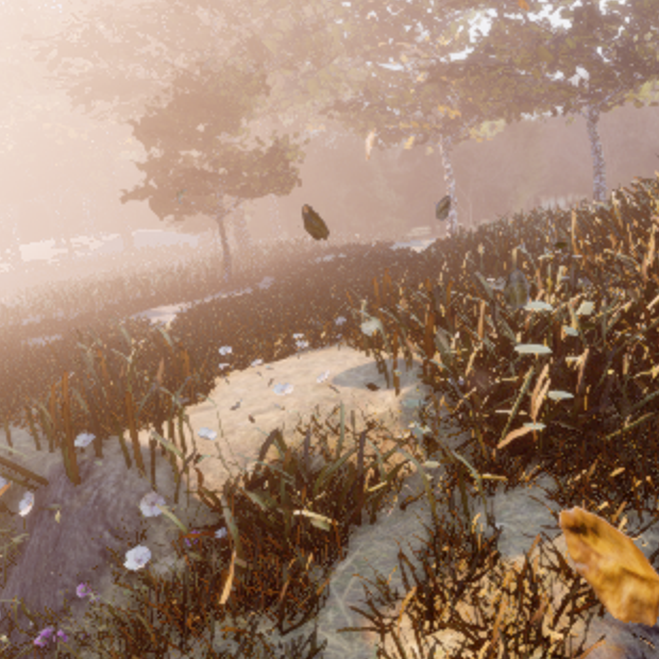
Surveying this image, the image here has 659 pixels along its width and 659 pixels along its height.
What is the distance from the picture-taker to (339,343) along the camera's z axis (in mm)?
13018

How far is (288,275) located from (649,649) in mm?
22033

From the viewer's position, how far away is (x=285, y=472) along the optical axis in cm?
723

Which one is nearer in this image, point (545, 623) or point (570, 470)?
point (545, 623)

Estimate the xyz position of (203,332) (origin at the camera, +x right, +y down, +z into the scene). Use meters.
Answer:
(-2.77, -0.02, 14.90)

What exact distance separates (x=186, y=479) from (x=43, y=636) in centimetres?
218

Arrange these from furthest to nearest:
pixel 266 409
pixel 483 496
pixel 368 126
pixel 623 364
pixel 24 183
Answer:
pixel 24 183
pixel 368 126
pixel 266 409
pixel 623 364
pixel 483 496

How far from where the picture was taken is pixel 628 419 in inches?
318

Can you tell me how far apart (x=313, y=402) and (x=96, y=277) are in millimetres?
42481

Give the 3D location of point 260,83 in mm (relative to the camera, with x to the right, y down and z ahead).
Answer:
(-2711, -9693, 25592)

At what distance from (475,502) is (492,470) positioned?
59 cm

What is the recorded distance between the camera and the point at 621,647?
17.2 feet

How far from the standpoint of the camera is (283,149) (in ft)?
84.9

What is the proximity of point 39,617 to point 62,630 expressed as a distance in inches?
17.2

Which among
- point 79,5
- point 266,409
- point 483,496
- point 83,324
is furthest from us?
point 79,5

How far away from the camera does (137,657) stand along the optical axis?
5.62 meters

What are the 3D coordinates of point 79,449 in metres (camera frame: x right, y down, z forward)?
(-3.29, 1.52, 9.12)

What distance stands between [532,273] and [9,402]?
1070cm

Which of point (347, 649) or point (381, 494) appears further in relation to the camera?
point (381, 494)

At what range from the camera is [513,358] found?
362 inches

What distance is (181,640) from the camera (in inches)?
230

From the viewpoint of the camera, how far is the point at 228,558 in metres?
7.08

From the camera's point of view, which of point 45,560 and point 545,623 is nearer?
point 545,623
